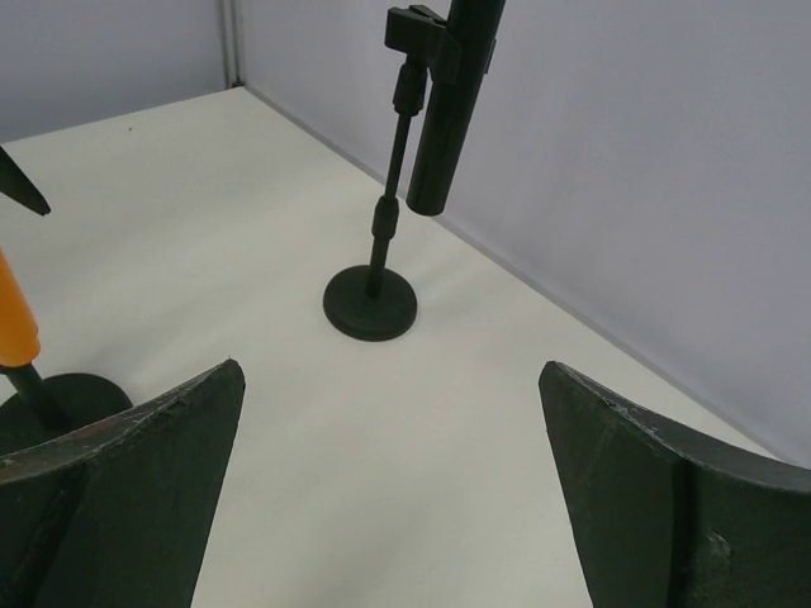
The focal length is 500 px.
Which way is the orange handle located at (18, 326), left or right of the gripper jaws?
left

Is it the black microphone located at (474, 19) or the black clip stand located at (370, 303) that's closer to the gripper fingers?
black microphone

